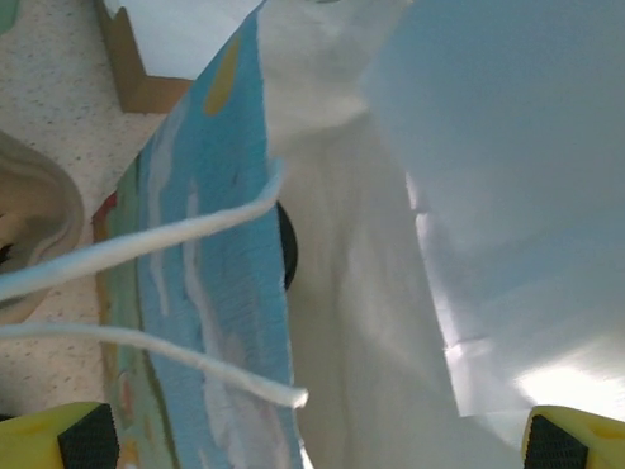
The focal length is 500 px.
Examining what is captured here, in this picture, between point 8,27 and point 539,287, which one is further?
point 8,27

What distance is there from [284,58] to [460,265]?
0.412ft

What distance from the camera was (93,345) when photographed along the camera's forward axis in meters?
0.342

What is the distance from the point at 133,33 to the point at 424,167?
25.9 centimetres

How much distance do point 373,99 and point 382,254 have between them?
0.083 metres

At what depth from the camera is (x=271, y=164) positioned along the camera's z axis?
14.0 centimetres

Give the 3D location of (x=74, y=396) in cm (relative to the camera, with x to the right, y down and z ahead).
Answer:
(-16.0, 10.9, 32.6)

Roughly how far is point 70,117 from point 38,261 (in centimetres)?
16.3

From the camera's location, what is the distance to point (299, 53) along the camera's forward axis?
216 millimetres

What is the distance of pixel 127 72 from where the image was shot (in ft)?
1.268

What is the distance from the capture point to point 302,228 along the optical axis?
34.3 centimetres

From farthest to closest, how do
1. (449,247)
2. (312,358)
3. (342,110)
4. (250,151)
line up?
(312,358) → (342,110) → (449,247) → (250,151)

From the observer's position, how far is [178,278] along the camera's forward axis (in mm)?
193

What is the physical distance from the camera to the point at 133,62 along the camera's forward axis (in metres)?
0.377

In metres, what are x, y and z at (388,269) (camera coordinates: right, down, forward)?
(0.042, 0.019, 0.271)

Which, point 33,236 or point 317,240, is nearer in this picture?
point 33,236

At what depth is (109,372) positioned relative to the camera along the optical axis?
0.326 metres

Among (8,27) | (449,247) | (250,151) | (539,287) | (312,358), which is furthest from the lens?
(8,27)

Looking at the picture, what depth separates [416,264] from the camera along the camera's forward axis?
251 millimetres

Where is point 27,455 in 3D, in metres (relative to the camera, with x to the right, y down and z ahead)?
(-0.040, 0.031, 0.068)

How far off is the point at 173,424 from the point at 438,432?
0.129 meters

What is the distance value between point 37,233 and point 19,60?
165 mm

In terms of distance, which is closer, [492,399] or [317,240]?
[492,399]
